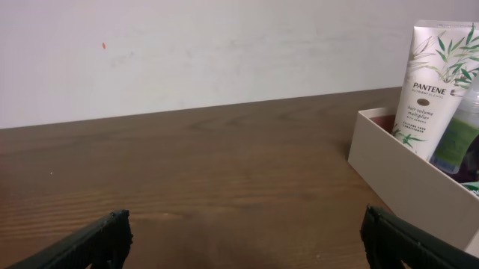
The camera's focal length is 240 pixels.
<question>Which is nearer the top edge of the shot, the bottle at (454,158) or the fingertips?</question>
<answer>The bottle at (454,158)</answer>
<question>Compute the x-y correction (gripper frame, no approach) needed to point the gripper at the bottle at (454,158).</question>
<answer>Right 0.286 m / down 0.098 m</answer>
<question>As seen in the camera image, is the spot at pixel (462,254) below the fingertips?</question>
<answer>Yes</answer>
